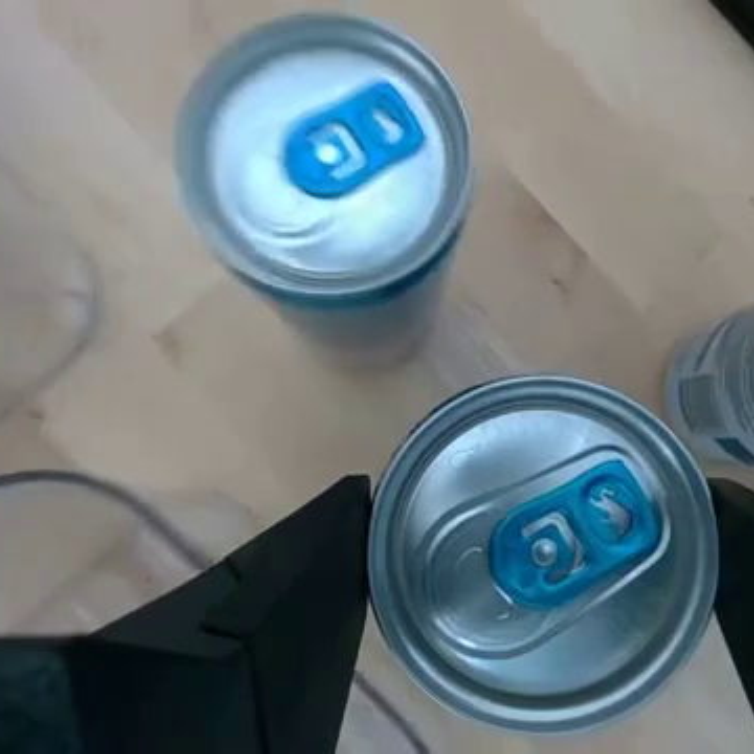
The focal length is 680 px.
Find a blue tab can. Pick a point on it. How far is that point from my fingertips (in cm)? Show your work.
Where the fingertips would meet: at (541, 496), depth ≈ 10.9 cm
Blue tab can: at (321, 135), depth ≈ 11.9 cm
Ahead = object depth − fingertip depth = 11.9 − 10.9 = 1.0 cm
Right of the fingertips ≈ -3.8 cm
Down from the fingertips ≈ -6.1 cm
Total distance = √(ahead² + right² + down²) = √(1.0² + (-3.8)² + (-6.1)²) = 7.3 cm
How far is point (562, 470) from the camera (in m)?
0.099
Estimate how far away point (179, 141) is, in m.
0.116
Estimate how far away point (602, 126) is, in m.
0.262
